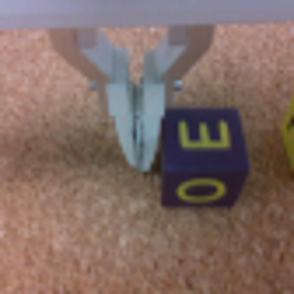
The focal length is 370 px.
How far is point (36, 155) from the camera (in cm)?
19.3
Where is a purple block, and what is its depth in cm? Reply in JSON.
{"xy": [204, 159], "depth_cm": 15.3}
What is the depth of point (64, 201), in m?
0.178
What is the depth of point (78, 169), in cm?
18.8
